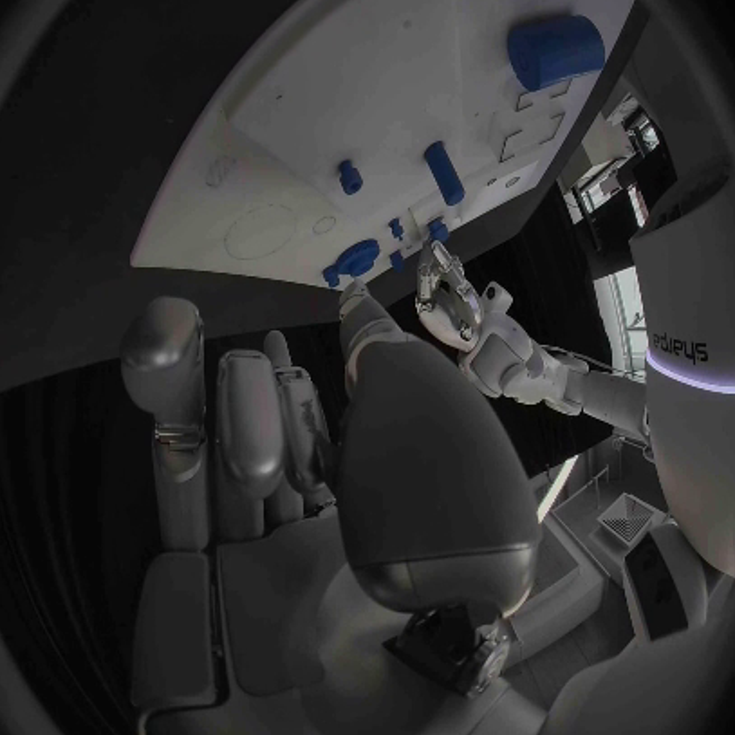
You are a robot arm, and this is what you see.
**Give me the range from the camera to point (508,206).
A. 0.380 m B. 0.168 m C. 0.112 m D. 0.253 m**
A

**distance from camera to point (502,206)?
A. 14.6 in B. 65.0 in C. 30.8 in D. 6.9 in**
A

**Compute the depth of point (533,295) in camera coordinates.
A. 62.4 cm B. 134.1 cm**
B

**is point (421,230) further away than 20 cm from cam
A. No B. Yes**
B

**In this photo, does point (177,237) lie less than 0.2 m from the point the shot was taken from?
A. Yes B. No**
A

